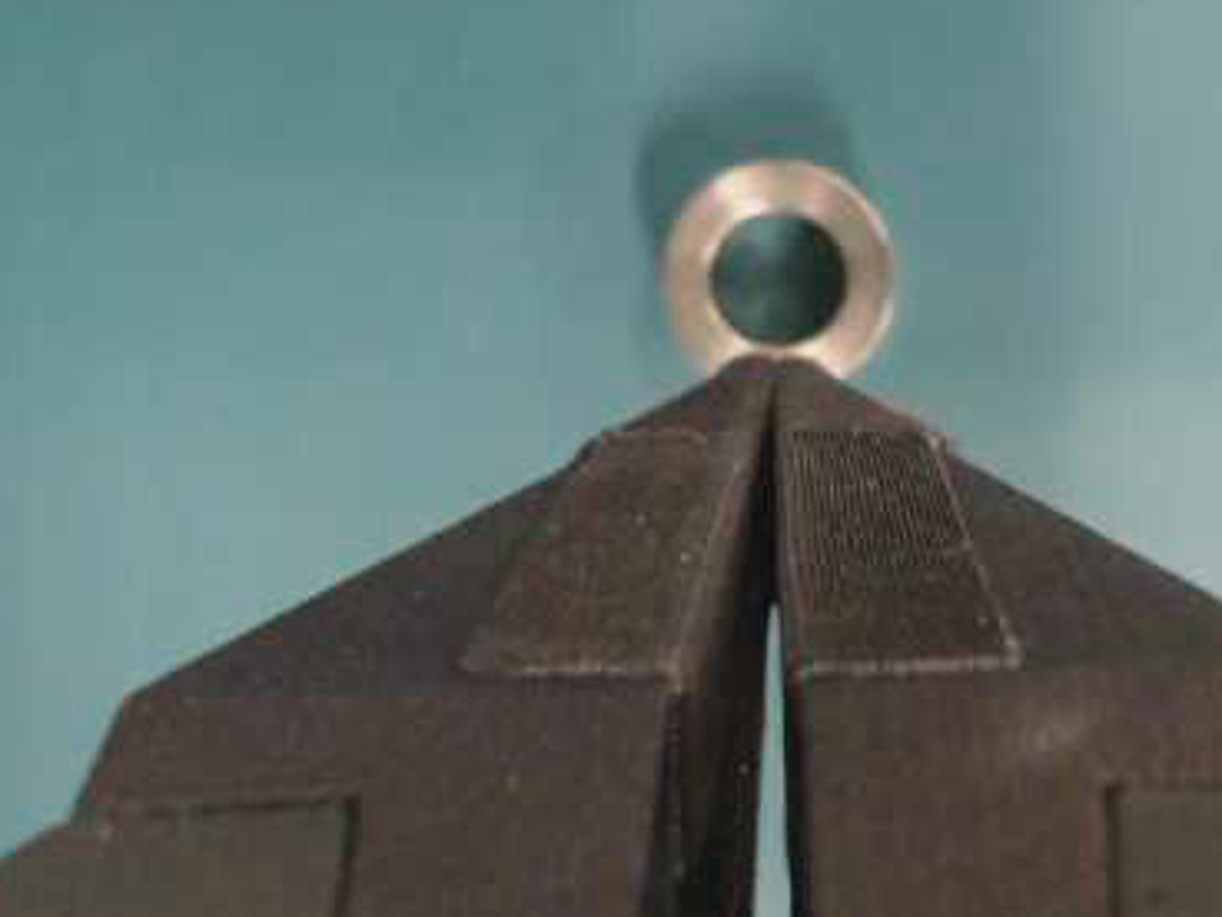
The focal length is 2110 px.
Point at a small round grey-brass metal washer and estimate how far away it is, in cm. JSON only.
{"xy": [805, 191], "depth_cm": 22.1}
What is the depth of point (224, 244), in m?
0.23
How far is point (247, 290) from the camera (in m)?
0.23
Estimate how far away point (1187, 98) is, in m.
0.23
